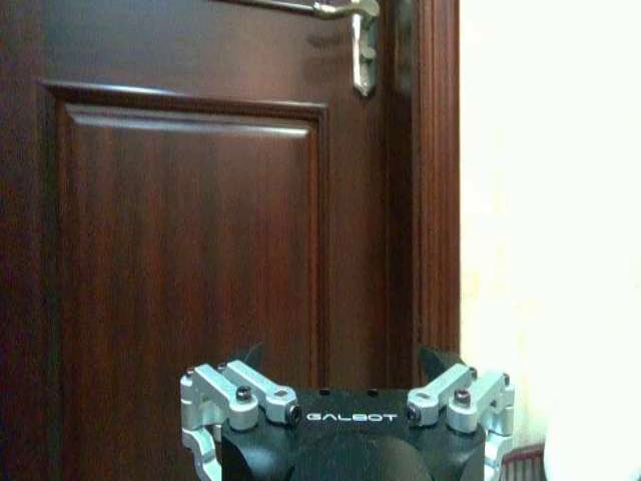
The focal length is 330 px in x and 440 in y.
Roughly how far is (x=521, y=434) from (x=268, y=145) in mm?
583

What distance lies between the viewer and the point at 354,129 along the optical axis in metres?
0.59

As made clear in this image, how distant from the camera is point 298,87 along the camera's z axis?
1.857 feet

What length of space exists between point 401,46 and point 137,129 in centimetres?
44.2

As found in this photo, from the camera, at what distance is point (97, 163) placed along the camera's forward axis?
48.7 centimetres

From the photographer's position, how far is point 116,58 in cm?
49.2

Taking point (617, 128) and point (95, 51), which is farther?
point (617, 128)

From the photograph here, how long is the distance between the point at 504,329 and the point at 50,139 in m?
0.75

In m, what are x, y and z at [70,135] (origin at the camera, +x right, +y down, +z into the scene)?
(-0.382, -0.122, 0.477)

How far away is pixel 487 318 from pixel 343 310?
24.7cm

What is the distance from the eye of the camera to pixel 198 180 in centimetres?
52.5

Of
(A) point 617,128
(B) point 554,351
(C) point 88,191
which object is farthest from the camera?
(A) point 617,128

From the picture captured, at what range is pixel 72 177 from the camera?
0.48 meters

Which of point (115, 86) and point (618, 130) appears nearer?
point (115, 86)

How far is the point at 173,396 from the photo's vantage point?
1.701 ft

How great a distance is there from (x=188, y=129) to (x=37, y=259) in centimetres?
25.7

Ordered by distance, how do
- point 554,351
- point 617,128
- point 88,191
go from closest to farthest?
point 88,191
point 554,351
point 617,128

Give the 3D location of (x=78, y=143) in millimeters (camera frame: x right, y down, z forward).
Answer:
(-372, -114, 480)

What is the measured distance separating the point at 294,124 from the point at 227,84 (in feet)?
0.40

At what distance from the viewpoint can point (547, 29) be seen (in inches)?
23.11

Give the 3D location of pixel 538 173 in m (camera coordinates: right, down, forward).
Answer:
(0.381, -0.096, 0.583)

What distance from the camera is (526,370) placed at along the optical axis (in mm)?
575

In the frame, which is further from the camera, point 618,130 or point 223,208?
point 618,130
